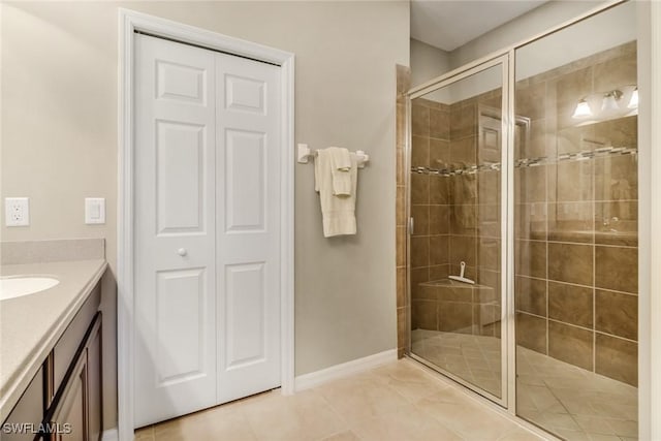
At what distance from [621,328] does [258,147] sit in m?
2.35

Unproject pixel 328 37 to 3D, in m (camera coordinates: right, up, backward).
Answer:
(-0.01, 1.19, -2.15)

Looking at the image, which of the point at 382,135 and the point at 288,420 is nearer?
the point at 288,420

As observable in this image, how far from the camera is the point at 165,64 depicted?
5.56 ft

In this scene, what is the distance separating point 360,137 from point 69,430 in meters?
2.02

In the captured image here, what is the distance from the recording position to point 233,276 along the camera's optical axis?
190cm

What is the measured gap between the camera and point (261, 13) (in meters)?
1.92

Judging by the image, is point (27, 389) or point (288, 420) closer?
point (27, 389)

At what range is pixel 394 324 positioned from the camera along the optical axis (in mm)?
2473

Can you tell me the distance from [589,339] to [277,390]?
1.93 meters

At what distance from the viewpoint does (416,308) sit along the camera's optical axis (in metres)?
2.55

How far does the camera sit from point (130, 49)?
5.17 feet

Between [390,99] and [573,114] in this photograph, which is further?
[390,99]

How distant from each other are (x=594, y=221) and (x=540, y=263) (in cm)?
38

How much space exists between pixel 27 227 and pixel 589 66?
3.01 m

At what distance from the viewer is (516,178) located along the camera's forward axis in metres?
1.86

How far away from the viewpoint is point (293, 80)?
6.59ft

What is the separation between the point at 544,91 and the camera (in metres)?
2.01

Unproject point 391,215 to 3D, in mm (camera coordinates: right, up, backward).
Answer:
(454, 38, -2445)

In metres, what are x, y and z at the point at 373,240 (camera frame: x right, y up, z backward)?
(0.31, -0.14, -2.36)

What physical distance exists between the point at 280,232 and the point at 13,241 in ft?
3.93

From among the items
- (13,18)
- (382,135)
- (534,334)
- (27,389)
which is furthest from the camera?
(382,135)

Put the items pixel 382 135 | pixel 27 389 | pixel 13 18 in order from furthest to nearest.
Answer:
pixel 382 135 → pixel 13 18 → pixel 27 389
